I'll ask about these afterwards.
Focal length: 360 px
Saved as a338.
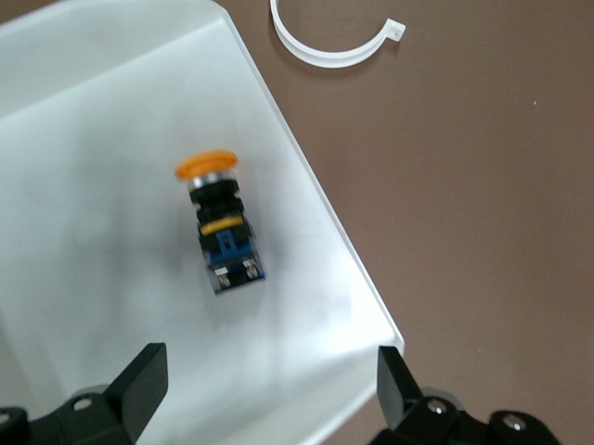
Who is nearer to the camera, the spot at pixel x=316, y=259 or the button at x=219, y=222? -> The button at x=219, y=222
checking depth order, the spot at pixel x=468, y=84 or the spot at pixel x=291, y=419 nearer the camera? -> The spot at pixel x=291, y=419
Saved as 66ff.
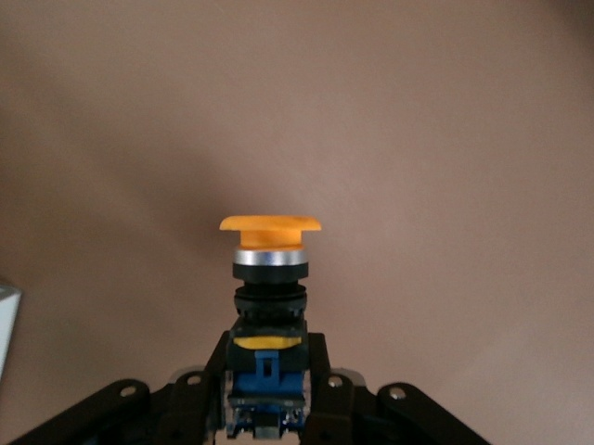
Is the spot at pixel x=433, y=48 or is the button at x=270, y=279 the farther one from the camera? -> The spot at pixel x=433, y=48
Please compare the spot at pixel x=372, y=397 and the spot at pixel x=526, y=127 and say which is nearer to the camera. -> The spot at pixel x=372, y=397
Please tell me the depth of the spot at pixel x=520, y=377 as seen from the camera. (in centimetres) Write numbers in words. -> Forty centimetres
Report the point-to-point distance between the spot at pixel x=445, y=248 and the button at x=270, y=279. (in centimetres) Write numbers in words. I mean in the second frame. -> Twenty-nine centimetres
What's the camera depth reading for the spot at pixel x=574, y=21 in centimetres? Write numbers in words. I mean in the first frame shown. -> Forty-eight centimetres
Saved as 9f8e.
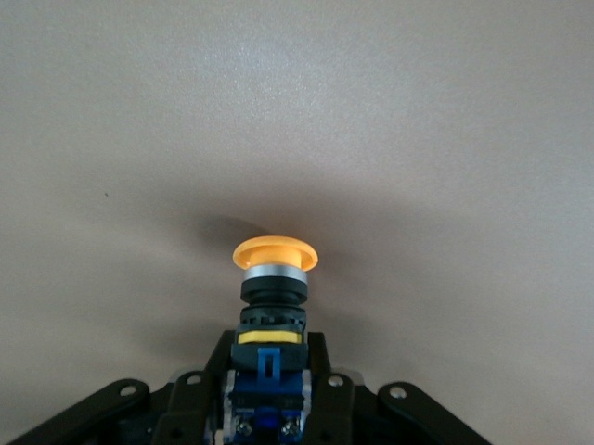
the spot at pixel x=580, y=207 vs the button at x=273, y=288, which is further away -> The spot at pixel x=580, y=207
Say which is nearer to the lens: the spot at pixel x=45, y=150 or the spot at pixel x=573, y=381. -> The spot at pixel x=45, y=150
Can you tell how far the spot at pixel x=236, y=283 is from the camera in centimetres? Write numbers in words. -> Eighteen centimetres
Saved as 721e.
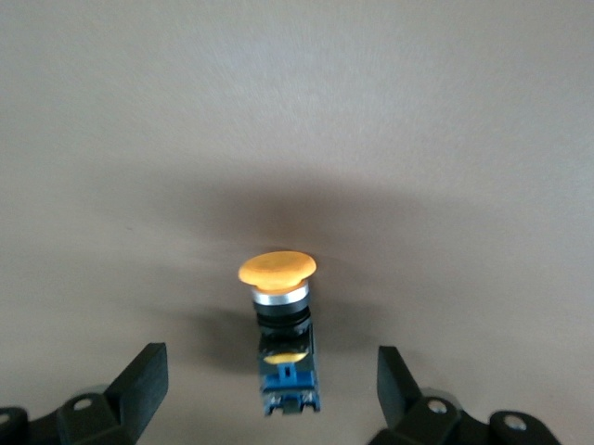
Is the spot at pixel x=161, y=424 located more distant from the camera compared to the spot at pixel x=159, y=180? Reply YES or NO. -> YES
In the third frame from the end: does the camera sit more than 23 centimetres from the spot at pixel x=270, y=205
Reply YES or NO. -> YES
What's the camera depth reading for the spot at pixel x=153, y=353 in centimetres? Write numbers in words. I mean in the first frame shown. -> Fourteen centimetres
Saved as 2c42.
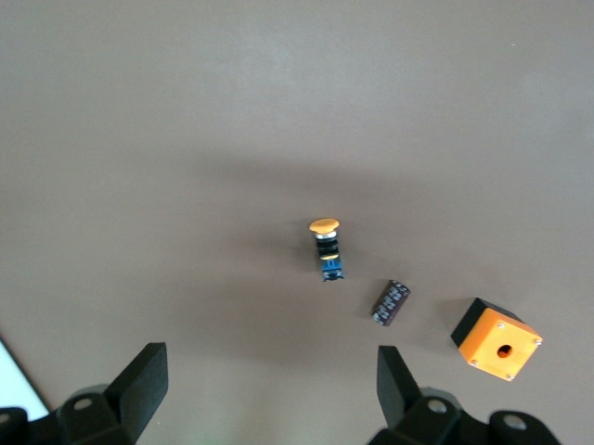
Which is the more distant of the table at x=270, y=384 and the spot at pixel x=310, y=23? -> The table at x=270, y=384
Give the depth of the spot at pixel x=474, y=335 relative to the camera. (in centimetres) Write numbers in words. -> Fifty centimetres
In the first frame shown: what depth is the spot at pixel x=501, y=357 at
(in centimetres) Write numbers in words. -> Forty-four centimetres
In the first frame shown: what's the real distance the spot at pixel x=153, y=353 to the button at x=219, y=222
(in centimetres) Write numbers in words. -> Nine centimetres
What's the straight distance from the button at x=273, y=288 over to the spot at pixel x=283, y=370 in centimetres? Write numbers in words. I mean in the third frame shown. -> Three centimetres
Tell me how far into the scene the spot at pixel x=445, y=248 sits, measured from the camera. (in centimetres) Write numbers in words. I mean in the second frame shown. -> Thirty-seven centimetres
